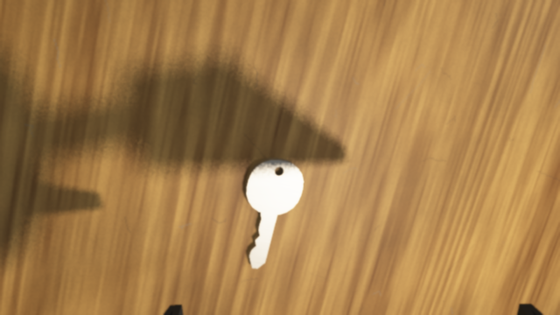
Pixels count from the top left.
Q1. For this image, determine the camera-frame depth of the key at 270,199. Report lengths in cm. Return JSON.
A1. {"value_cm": 21.0}

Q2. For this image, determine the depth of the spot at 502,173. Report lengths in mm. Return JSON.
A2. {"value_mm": 240}

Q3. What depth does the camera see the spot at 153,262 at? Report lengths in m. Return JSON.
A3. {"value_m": 0.207}

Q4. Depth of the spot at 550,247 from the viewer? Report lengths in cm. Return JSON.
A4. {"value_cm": 26.0}

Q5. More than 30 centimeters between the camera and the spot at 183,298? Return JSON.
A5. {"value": false}

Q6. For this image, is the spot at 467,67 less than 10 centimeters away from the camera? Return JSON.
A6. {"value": false}

